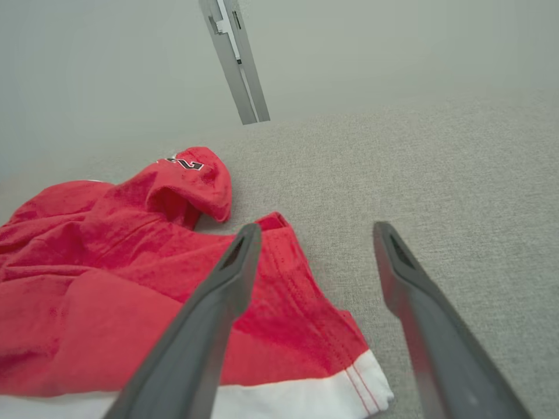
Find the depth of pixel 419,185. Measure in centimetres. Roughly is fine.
24 centimetres

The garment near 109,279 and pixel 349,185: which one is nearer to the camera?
the garment near 109,279

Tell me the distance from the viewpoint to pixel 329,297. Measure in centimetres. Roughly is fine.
18 centimetres

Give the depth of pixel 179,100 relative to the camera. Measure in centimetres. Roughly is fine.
77 centimetres

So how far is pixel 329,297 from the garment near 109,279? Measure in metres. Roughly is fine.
0.14 metres

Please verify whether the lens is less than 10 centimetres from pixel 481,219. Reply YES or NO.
NO

